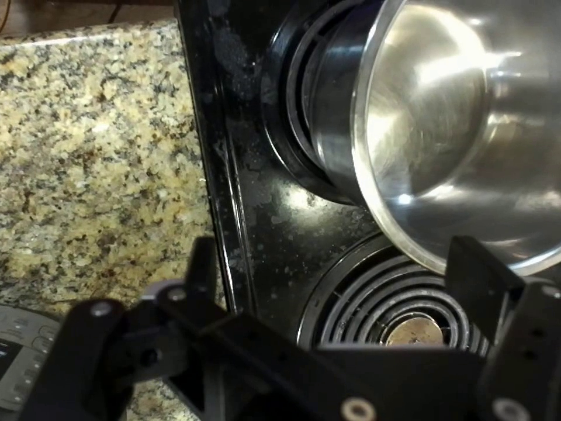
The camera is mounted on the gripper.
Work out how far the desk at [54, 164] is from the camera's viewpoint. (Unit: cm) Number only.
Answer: 36.4
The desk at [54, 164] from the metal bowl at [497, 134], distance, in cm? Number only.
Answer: 37.4
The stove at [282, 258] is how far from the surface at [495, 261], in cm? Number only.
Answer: 24.6
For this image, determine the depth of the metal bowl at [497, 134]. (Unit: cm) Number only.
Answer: 36.0
